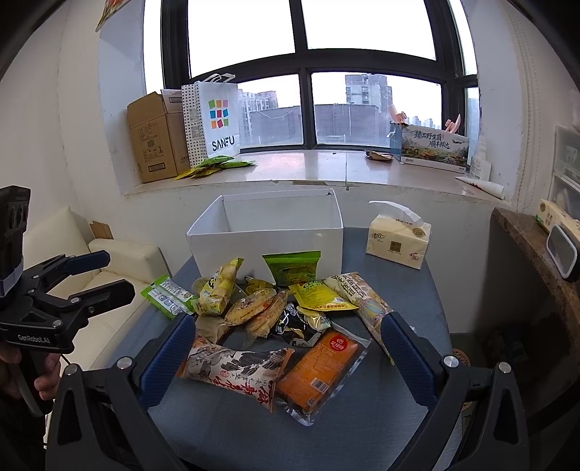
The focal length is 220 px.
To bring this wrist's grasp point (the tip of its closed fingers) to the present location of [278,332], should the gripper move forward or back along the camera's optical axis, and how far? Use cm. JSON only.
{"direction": "forward", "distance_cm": 16.6}

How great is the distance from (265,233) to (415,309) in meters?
0.298

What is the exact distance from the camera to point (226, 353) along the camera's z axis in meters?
0.252

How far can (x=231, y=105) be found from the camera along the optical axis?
91.2 centimetres

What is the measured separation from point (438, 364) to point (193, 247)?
0.417 m

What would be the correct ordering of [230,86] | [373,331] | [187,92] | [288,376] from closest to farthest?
[288,376] < [373,331] < [187,92] < [230,86]

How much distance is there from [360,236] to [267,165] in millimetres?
429

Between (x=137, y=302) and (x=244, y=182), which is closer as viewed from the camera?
(x=244, y=182)

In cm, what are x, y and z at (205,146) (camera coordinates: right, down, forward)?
(-33.6, -43.6, 82.2)

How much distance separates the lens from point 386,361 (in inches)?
10.63

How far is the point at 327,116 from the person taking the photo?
93.3 cm

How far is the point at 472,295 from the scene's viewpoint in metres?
0.603

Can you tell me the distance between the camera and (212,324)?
33.5cm

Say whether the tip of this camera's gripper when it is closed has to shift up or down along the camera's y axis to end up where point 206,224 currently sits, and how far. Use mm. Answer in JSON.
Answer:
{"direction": "up", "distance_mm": 95}

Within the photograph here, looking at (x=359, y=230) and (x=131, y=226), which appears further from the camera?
(x=131, y=226)

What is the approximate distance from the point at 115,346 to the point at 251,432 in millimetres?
737

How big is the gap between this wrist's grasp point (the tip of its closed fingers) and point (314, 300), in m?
0.203

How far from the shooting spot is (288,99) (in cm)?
92.6

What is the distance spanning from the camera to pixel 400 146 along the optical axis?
70.0 cm

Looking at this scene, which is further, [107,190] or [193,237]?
[107,190]

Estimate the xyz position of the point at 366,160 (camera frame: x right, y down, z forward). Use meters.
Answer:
(0.302, -0.337, 0.749)

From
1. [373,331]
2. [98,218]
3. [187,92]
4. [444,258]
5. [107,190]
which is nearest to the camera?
[373,331]

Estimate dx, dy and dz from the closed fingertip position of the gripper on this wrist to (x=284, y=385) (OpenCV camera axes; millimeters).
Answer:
(-3, 137, 121)

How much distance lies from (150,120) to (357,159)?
33.61 inches

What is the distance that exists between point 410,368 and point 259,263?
0.353 metres

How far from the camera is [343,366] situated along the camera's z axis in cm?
26.8

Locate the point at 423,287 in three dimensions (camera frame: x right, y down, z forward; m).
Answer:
(0.274, 0.074, 0.380)
